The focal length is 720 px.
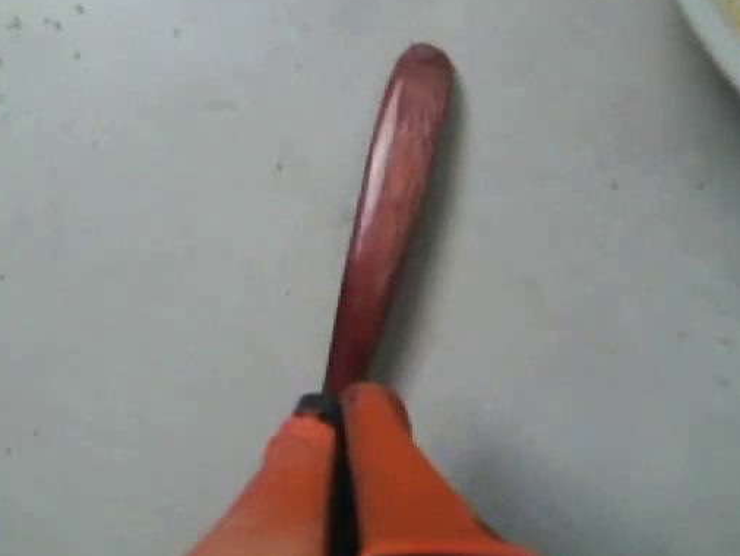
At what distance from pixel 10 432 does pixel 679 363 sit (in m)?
0.15

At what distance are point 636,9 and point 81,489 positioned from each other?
16.4 centimetres

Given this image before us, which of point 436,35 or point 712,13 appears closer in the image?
point 712,13

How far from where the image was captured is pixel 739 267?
157 mm

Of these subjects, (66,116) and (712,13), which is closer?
(712,13)

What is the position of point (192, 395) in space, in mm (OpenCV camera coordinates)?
(-41, 27, 167)

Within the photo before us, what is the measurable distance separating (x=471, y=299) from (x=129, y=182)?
82 millimetres

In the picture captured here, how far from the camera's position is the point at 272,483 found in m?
0.09

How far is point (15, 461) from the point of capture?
6.74 inches

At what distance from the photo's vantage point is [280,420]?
0.547 ft

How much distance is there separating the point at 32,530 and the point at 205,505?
0.141ft

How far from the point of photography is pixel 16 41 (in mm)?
161

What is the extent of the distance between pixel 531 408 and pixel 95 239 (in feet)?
0.35

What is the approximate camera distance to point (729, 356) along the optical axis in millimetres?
159

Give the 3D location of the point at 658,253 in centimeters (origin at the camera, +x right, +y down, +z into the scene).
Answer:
(6.2, -0.5, 15.8)

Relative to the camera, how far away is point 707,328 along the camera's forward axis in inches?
6.26

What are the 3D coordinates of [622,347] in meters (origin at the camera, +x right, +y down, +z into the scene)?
(0.055, 0.015, 0.161)

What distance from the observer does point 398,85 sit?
14.9cm

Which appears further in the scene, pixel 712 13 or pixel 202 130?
pixel 202 130

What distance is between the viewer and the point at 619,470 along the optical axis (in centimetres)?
16.3
